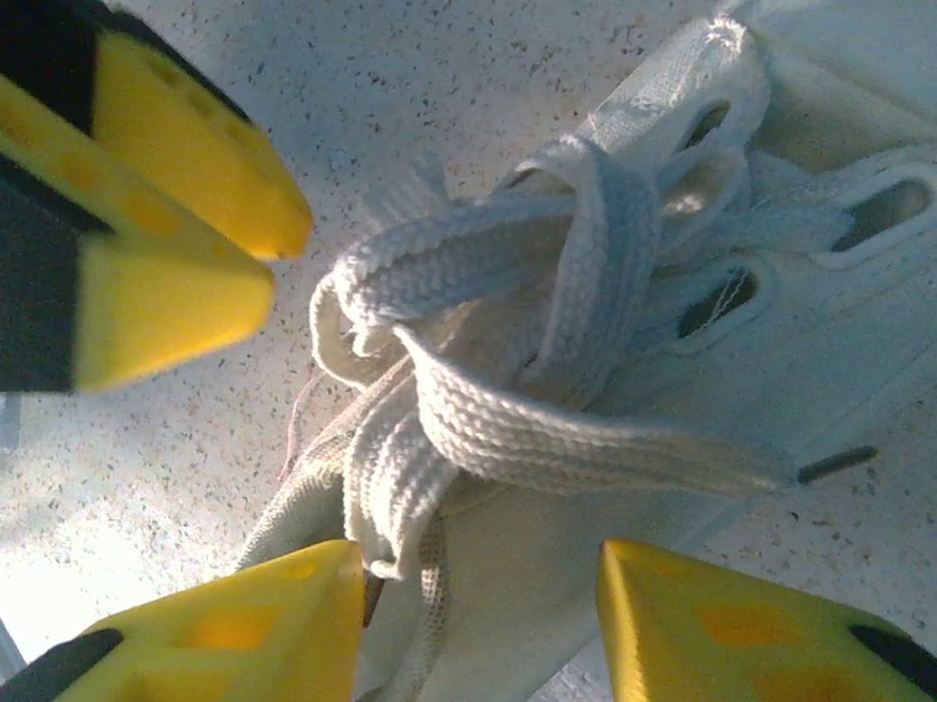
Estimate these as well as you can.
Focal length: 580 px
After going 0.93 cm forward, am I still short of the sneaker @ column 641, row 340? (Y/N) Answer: Y
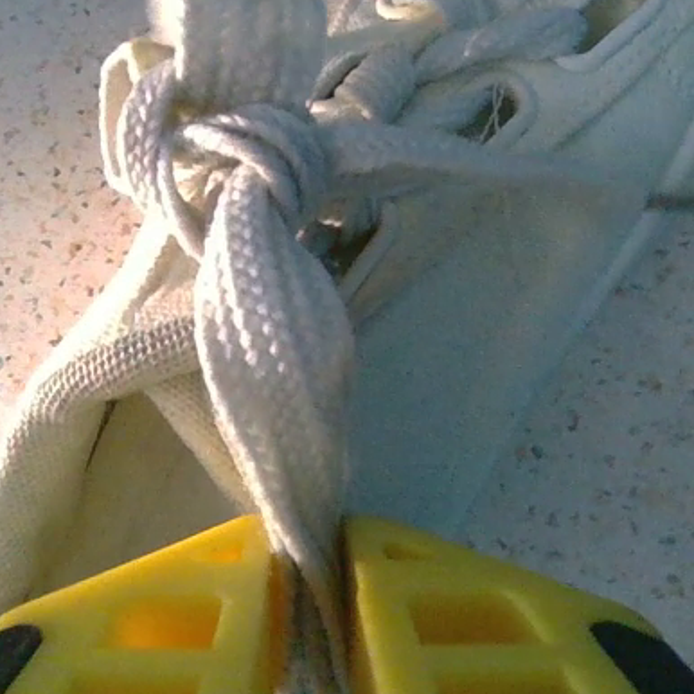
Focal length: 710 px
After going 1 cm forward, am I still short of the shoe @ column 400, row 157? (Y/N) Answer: Y
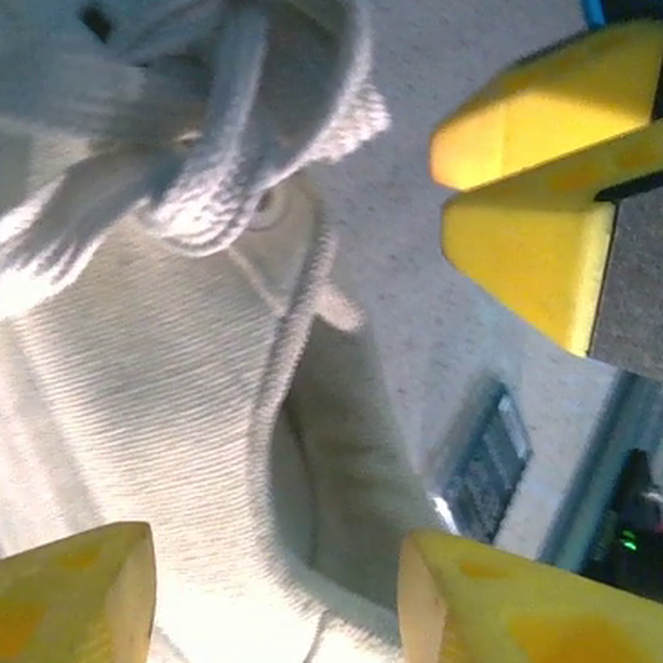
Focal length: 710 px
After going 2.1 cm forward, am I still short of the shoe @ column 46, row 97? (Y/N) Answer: Y
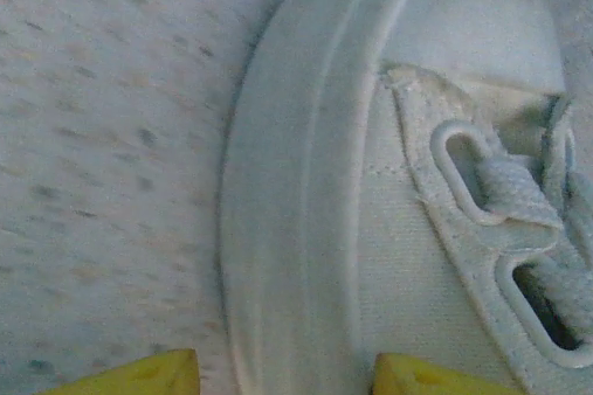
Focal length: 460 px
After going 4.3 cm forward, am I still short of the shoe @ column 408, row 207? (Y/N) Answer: N
